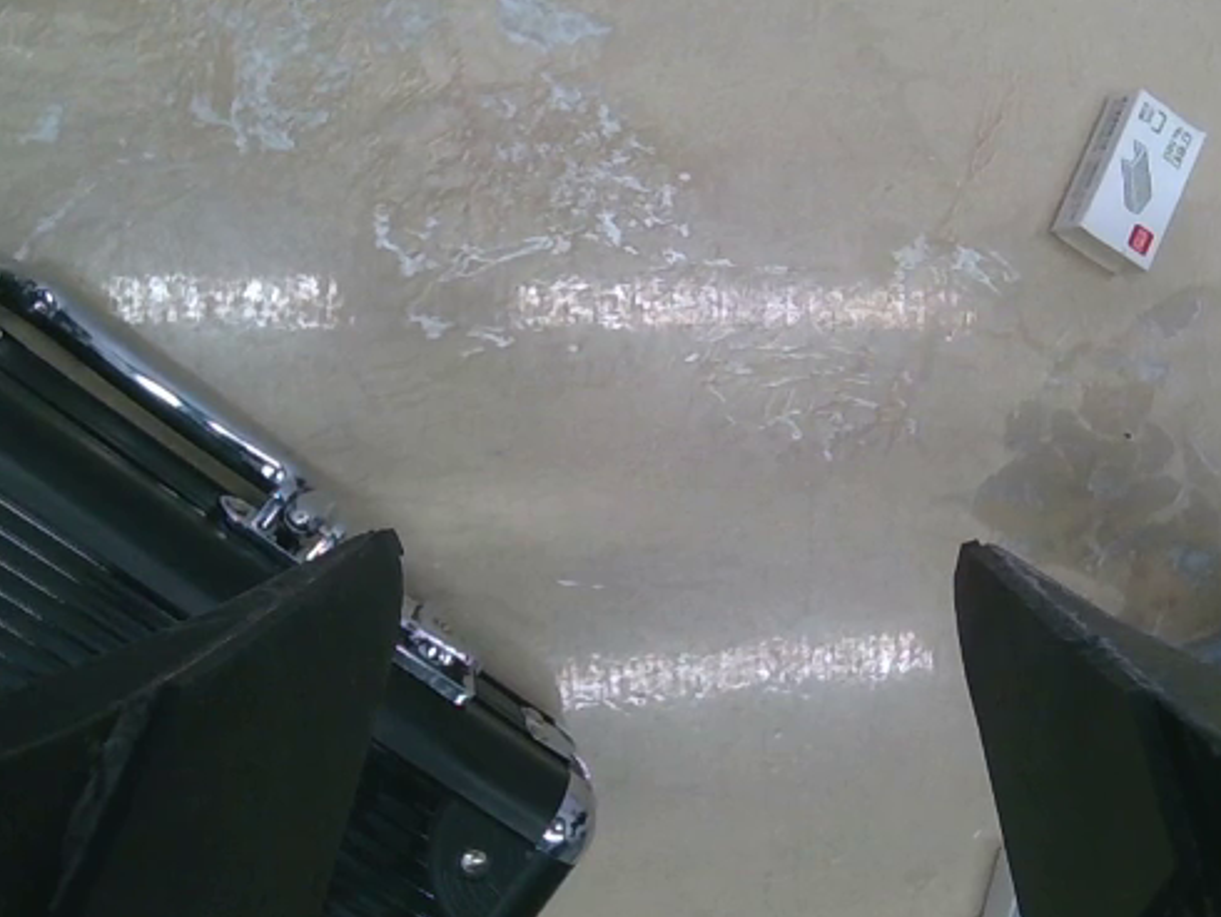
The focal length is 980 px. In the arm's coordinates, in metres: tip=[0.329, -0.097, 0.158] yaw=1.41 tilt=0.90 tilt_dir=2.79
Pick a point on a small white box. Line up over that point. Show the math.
Small white box: at (1132, 178)
Where the gripper would land: (580, 497)
Error right in the image ≈ 0.177 m
Error up in the image ≈ 0.104 m
Image right, in the arm's axes = (cos(yaw), sin(yaw)) = (cos(1.41), sin(1.41)) = (0.160, 0.987)
Image up, in the arm's axes = (-sin(yaw), cos(yaw)) = (-0.987, 0.160)
Move = error right × image right + error up × image up = 0.177 × (0.160, 0.987) + 0.104 × (-0.987, 0.160) = (-0.074, 0.191) m
Goal = tip + move = (0.329, -0.097) + (-0.074, 0.191) = (0.255, 0.094) m
Distance to move = √((-0.074)² + 0.191²) = 0.205 m
Lined up to begin with (within 0.02 m)? 0.205 ≥ 0.02, so no
